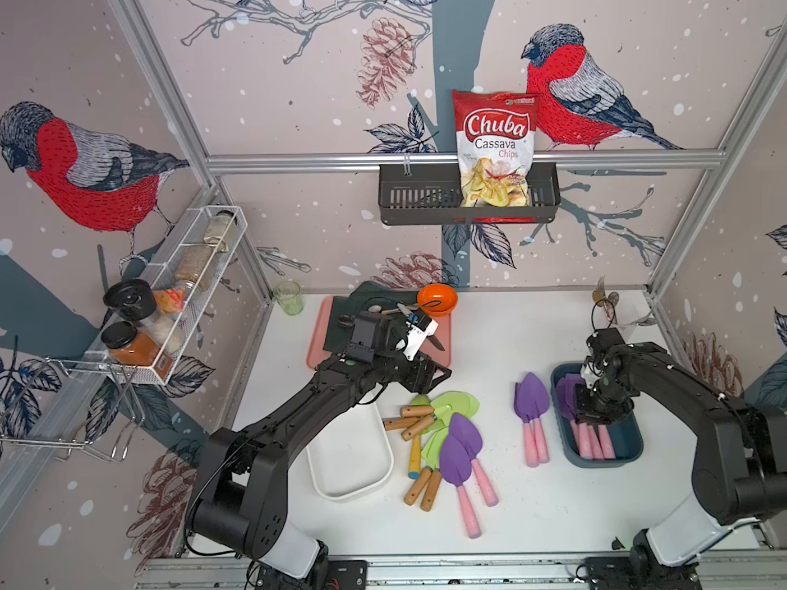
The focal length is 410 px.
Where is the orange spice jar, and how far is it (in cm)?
(127, 344), 60.2 cm
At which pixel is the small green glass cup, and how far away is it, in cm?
(288, 293), 118.0 cm
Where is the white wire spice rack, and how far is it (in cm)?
(151, 351), 64.2 cm
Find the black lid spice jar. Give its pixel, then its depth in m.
(133, 299), 0.629 m
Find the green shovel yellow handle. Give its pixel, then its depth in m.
(413, 471), 0.848 m
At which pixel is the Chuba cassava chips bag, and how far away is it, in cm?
(494, 132), 83.4 cm
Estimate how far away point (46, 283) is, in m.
0.599
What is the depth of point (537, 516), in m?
0.830
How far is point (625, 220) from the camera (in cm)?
112.7
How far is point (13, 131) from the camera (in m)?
0.558
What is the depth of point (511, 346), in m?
1.097
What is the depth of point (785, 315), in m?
0.809
